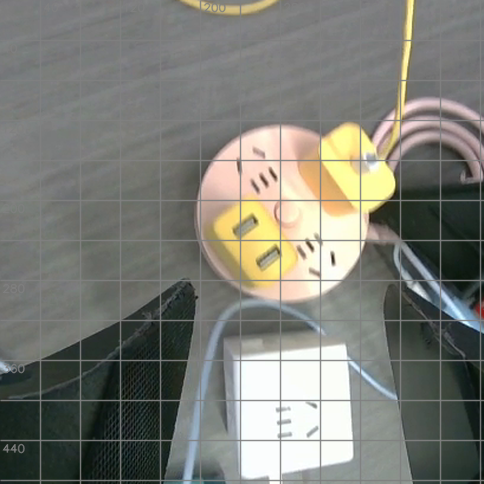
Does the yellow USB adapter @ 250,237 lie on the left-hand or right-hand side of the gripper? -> Left.
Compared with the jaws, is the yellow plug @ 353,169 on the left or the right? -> Right.
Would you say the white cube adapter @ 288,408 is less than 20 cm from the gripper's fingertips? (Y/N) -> Y.
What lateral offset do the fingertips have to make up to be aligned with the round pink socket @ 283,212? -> Left 0.7 cm.
